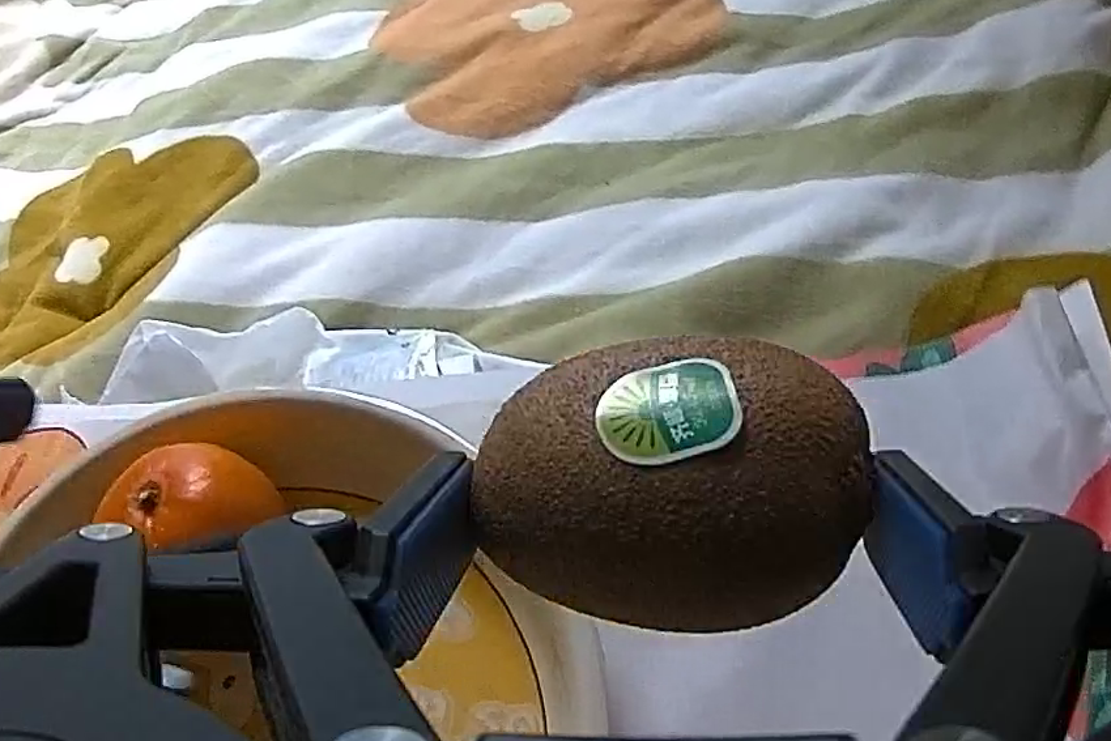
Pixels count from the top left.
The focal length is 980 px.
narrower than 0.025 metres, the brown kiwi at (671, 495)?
No.
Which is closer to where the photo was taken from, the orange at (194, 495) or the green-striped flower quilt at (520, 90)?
orange
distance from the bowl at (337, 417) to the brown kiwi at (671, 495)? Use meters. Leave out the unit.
0.165
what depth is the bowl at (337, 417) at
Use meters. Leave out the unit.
0.254
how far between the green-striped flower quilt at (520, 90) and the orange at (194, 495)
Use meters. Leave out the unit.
0.517
